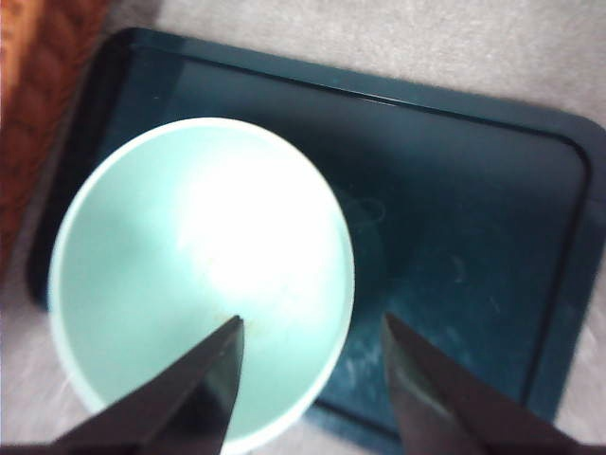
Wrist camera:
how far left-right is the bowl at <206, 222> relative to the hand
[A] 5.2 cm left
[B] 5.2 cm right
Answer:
A
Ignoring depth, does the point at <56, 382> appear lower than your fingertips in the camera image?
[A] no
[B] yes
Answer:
B
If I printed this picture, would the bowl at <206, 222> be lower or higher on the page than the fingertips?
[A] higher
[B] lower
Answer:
A
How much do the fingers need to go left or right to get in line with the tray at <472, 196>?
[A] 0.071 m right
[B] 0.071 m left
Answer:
A
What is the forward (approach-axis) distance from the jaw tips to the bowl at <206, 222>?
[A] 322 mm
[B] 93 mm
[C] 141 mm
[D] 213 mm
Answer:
B
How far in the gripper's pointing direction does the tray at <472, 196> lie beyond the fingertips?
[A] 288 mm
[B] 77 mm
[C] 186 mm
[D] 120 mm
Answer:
B
